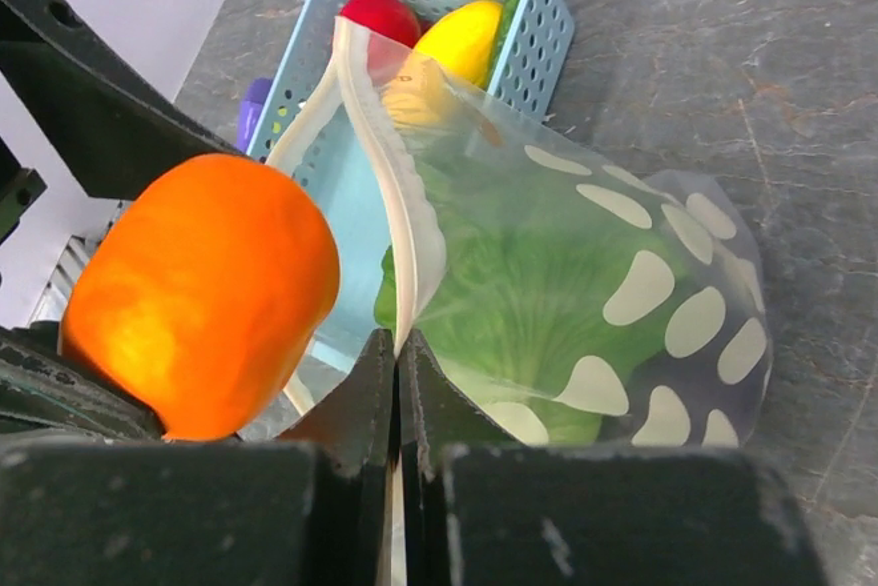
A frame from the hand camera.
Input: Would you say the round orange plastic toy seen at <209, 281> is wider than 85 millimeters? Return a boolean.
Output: False
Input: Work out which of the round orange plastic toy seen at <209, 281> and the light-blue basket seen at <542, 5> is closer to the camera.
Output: The round orange plastic toy.
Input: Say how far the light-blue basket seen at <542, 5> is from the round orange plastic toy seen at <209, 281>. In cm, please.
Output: 31.3 centimeters.
